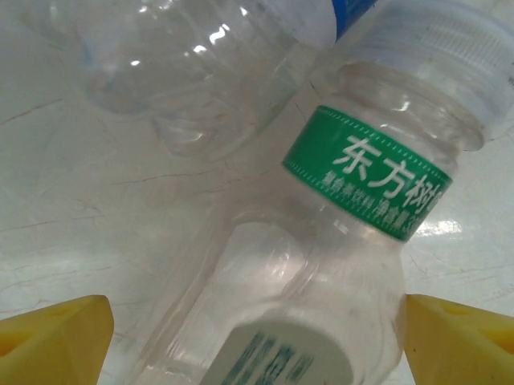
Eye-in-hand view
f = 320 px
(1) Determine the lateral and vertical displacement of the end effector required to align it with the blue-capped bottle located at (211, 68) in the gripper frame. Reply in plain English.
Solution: It's 0.6 inches left and 2.5 inches up.
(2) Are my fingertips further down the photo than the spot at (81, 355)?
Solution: No.
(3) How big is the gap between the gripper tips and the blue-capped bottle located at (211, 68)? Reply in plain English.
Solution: 3.2 inches, roughly.
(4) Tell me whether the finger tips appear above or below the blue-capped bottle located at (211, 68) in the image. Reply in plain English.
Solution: In the image, the finger tips are below the blue-capped bottle located at (211, 68).
